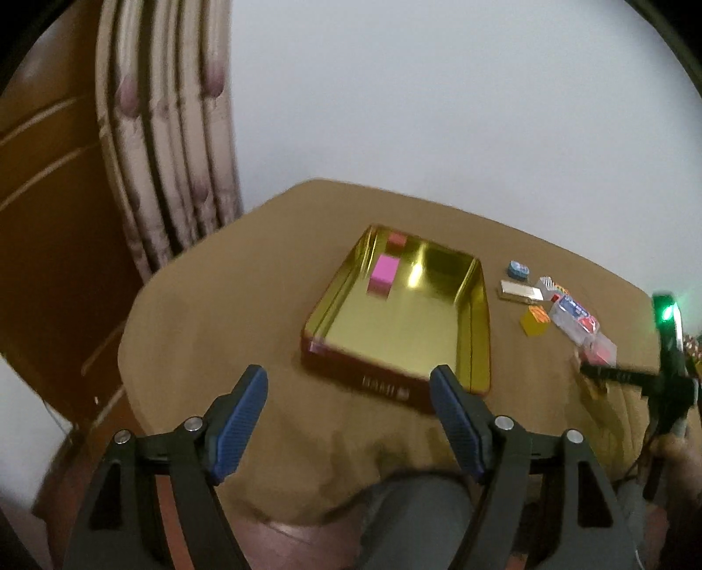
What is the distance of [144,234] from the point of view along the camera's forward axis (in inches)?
24.85

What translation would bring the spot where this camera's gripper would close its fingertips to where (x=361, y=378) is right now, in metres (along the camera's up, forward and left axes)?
(-0.046, 0.133, -0.013)

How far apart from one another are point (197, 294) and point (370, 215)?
1.333 feet

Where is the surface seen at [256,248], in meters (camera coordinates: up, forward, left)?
(0.086, 0.450, 0.161)

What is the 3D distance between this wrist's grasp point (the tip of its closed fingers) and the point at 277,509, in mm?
173

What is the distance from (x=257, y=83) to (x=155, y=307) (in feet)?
2.406

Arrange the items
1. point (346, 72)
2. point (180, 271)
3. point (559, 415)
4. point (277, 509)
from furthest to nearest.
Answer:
point (346, 72) > point (180, 271) > point (559, 415) > point (277, 509)

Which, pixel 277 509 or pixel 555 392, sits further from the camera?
pixel 555 392

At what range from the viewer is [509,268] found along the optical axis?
0.451 meters

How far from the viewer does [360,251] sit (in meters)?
0.402

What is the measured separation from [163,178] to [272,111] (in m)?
0.389

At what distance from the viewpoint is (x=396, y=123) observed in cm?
58.3

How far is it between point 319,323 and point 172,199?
28.11 inches

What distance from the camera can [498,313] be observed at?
14.96 inches

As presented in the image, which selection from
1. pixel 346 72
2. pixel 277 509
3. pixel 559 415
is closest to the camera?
pixel 277 509

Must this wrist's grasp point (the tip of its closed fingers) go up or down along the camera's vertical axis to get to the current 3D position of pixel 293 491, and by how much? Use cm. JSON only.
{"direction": "down", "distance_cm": 14.1}

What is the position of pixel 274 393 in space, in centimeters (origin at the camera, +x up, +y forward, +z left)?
(-10.2, 26.6, 7.8)

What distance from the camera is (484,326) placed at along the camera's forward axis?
0.290 meters

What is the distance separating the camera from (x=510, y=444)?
0.060m

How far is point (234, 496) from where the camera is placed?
7.14 inches

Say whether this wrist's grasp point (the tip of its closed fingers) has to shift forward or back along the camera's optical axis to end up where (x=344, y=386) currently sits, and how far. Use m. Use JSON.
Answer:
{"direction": "forward", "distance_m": 0.149}

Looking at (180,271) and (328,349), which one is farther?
(180,271)

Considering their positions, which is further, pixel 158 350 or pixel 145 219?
pixel 145 219

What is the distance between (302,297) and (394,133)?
518 millimetres

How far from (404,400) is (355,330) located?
11.0 cm

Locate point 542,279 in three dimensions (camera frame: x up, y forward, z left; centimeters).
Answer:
(3.5, 41.1, -36.4)

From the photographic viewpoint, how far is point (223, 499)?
17.7 cm
